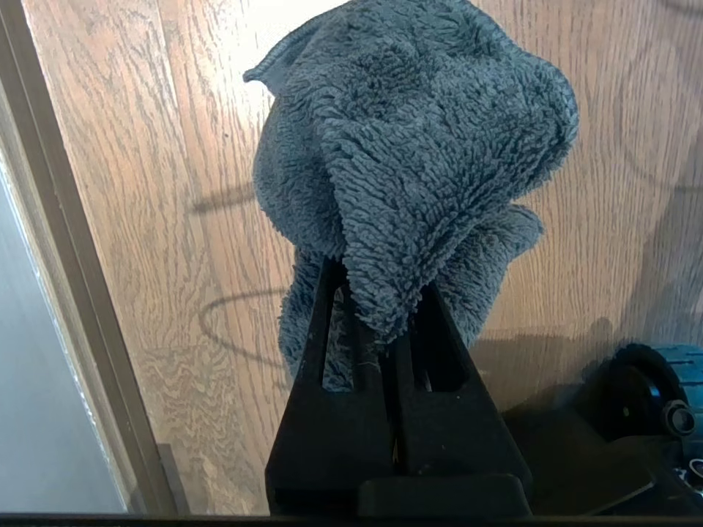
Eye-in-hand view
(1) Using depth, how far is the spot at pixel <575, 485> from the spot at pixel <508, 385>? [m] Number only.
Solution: 0.185
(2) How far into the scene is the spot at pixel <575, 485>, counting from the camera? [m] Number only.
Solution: 0.391
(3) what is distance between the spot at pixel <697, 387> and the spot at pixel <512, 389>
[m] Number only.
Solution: 0.185
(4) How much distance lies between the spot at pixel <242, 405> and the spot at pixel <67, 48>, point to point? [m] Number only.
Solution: 0.418
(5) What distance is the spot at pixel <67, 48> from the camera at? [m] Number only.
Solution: 0.414
